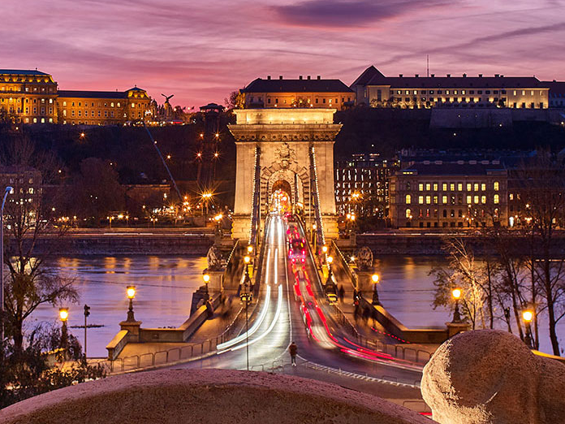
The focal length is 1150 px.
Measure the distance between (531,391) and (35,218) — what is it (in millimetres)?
50135

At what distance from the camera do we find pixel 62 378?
18143mm

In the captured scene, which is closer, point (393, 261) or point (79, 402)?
point (79, 402)

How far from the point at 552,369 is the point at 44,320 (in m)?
38.0

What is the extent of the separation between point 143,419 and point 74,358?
857 inches

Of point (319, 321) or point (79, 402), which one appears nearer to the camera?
point (79, 402)

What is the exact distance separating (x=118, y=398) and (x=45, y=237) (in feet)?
223

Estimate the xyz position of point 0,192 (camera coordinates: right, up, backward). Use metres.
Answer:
(-17.97, 1.26, -72.79)

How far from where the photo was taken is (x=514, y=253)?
1982 inches

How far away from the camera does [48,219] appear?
201 ft

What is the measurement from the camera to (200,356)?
1108 inches

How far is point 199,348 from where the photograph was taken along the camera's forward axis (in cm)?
2955

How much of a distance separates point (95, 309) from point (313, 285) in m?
8.86

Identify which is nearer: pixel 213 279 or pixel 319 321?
pixel 319 321

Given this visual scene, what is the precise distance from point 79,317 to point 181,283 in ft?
54.2

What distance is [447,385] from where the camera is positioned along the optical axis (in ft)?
14.4

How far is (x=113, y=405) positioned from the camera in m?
3.25

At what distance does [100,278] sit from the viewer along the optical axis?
61126 millimetres

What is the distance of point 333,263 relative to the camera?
186ft

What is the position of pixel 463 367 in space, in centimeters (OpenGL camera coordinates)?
(68, -59, -437)

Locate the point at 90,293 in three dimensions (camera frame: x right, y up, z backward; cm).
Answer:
(-864, -367, -5153)

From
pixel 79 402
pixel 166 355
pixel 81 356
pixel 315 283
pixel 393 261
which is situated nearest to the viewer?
pixel 79 402

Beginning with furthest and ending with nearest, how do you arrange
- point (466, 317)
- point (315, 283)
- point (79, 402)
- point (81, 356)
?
1. point (315, 283)
2. point (466, 317)
3. point (81, 356)
4. point (79, 402)
